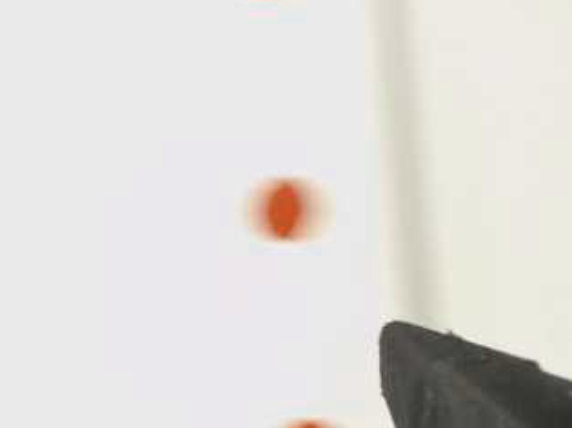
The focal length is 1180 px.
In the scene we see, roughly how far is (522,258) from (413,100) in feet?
0.168

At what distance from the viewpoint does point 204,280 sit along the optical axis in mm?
298

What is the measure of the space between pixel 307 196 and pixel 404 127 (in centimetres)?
3.7

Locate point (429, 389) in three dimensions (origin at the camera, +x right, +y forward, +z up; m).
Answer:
(0.017, 0.138, -0.020)

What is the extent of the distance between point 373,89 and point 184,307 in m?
0.075

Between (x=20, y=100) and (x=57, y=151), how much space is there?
1.6 cm

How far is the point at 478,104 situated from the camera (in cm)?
32.8

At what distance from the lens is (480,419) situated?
0.119m

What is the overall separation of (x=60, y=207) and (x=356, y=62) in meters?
0.084

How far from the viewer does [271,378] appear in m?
0.292

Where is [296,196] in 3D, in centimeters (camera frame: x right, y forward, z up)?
(0.3, 30.0, 0.4)

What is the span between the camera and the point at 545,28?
1.106 ft

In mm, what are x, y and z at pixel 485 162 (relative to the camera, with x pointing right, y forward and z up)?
(53, 325, 14)

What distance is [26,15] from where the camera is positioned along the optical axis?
0.306 meters

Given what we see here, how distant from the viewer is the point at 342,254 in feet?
0.978

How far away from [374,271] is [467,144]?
0.164ft

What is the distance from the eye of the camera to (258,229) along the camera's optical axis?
0.299 m

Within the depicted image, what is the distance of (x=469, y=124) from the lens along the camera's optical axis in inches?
12.86
